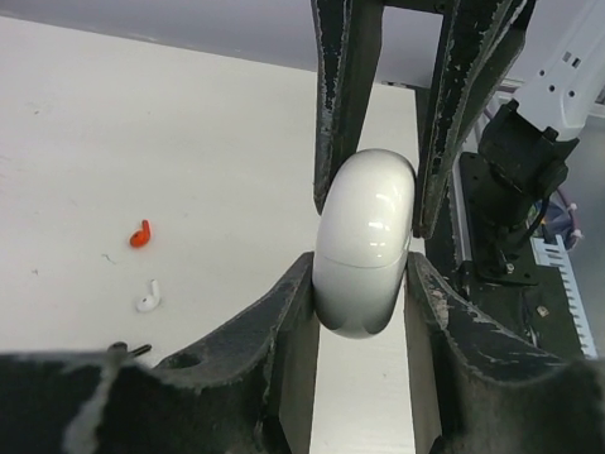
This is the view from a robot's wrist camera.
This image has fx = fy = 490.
Suppose the planner flips the frame vertically. Which side, right or left, holds the white earbud at (148, 296)? Left.
If this image were split down the middle into two tiles, which tile would lack the red earbud at (140, 232), left or right? Right.
Which side of the red earbud at (140, 232) do I nudge, right or left, so it ends up farther from the middle of the image? Right.
To spot the white earbud at (148, 296) near the end of an edge-to-edge sweep of the photo, should the sweep begin at the left or right edge? Right.
